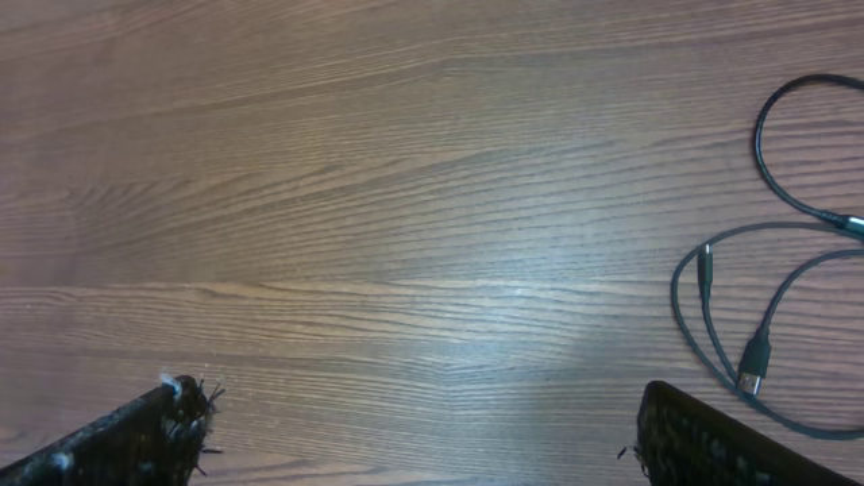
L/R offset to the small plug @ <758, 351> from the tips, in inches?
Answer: That's 9.5in right.
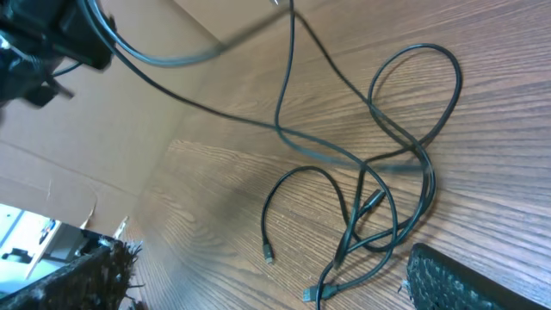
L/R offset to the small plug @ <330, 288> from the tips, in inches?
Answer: That's 2.3in right.
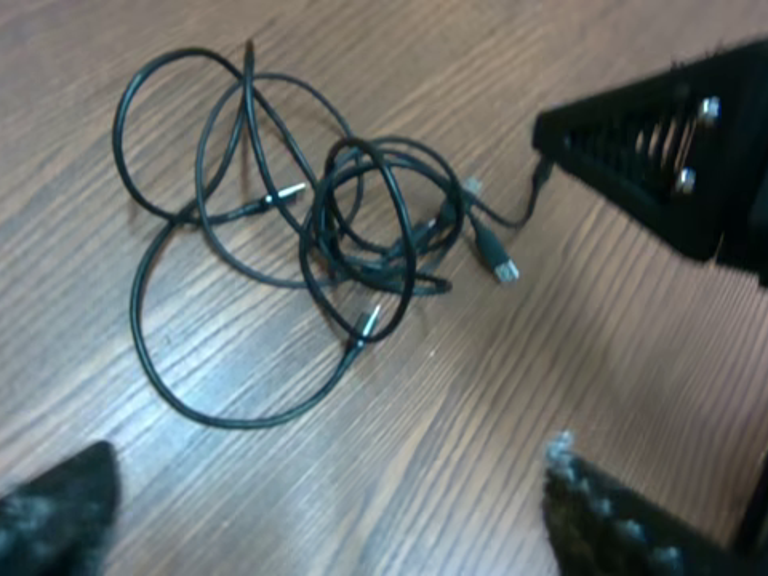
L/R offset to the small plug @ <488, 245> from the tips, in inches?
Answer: That's 4.0in right.
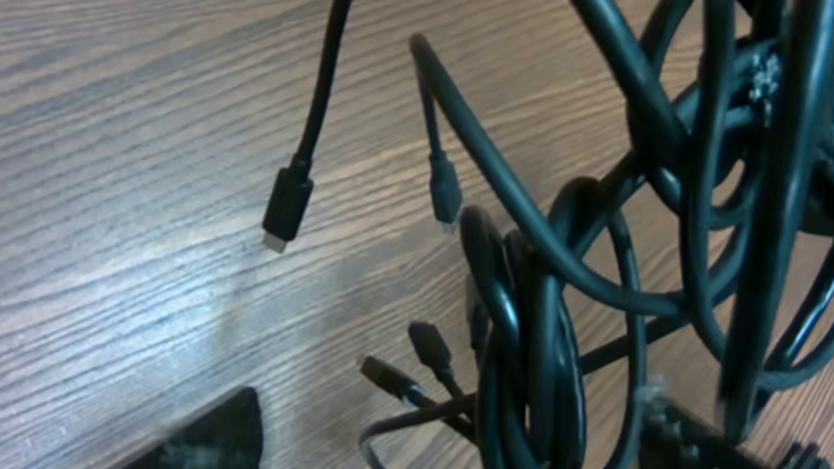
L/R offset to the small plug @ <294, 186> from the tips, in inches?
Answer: That's 2.0in left.
